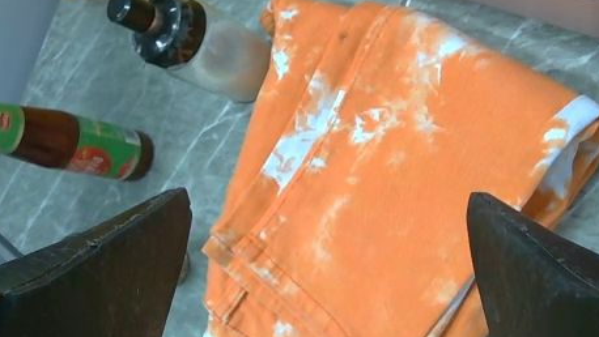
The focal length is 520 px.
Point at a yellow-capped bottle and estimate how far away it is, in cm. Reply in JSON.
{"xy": [52, 139], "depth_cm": 43.3}
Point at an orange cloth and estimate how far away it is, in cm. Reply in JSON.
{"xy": [343, 306], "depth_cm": 34.2}
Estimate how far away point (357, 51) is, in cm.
36.6
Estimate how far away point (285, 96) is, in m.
0.39
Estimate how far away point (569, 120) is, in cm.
27.5
